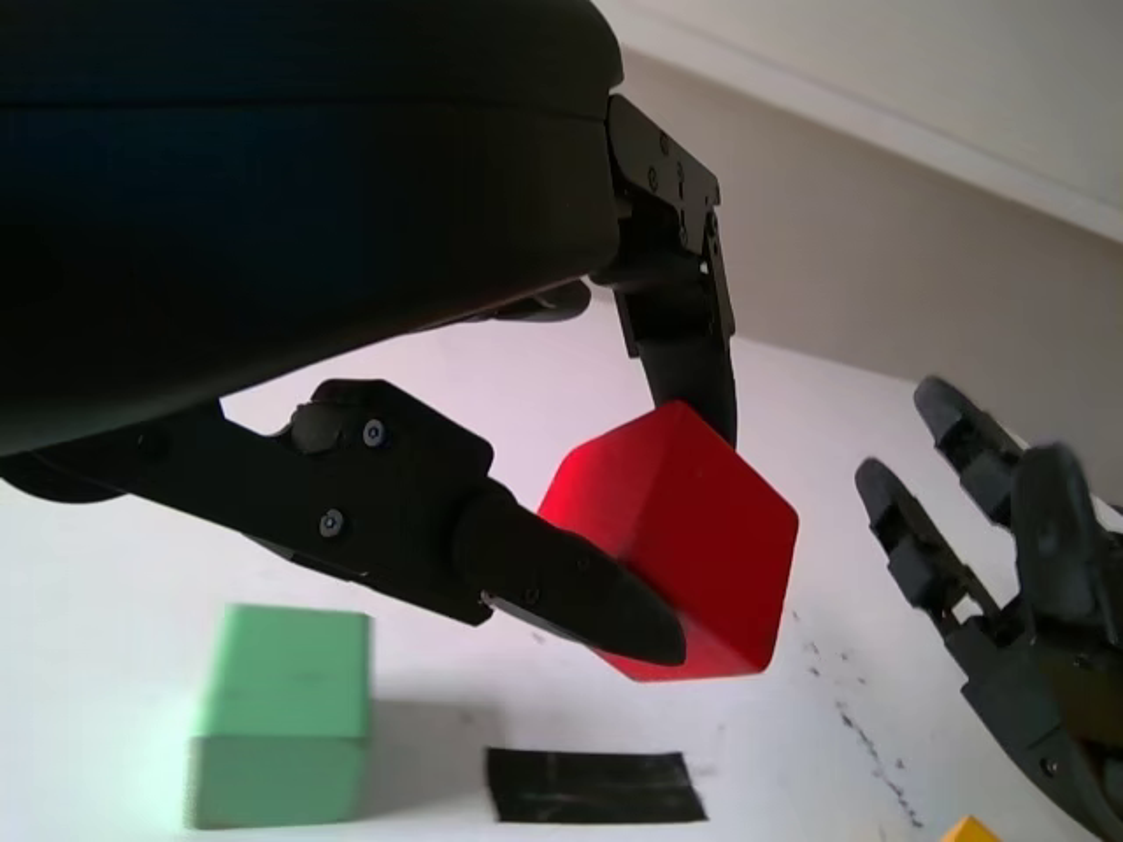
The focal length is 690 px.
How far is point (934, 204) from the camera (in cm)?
62.3
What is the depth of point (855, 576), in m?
0.413
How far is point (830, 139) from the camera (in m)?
0.572
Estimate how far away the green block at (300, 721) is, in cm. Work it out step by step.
True size: about 4.3 cm
Edge pixels: (200, 715), (370, 726)
Size in the image = sqrt((370 - 200)^2 + (726 - 715)^2) = 170 px
Distance from the camera = focal length * true size / size in the image = 690 * 4.3 / 170 = 17.5 cm
